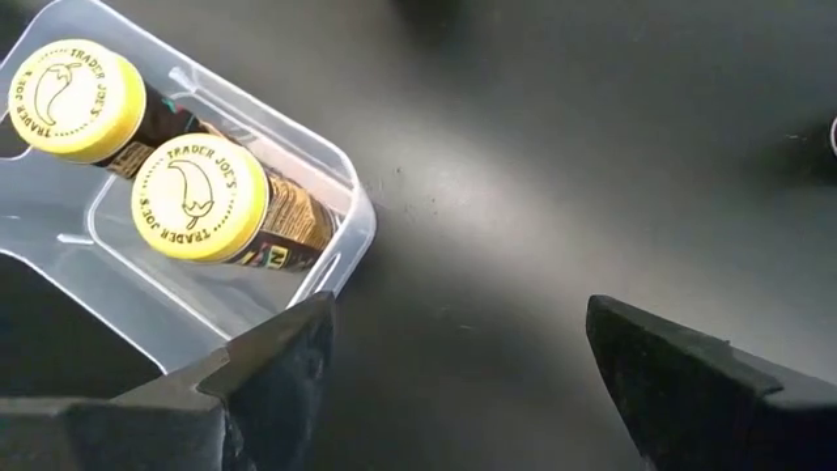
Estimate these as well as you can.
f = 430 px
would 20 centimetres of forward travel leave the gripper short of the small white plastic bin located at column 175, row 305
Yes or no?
No

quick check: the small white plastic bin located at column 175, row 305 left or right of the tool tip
left

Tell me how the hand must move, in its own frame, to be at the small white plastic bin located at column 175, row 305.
Left: 16.9 centimetres / down: 7.8 centimetres / forward: 14.0 centimetres

